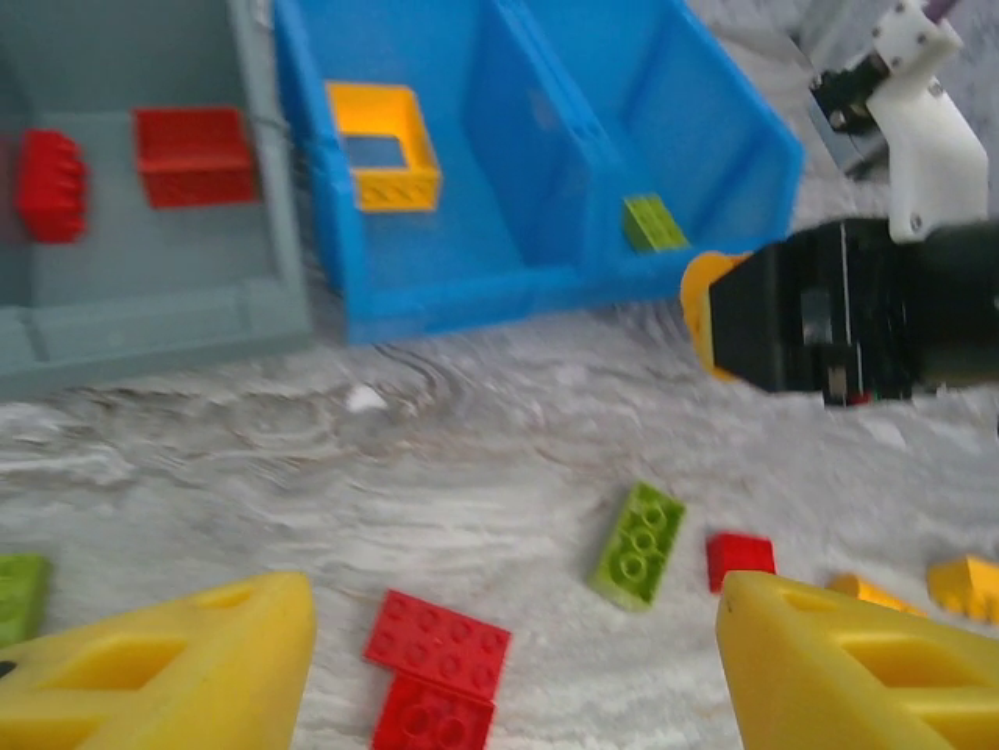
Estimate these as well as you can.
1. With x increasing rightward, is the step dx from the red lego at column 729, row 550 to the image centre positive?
no
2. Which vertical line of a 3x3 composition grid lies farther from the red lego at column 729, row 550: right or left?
left
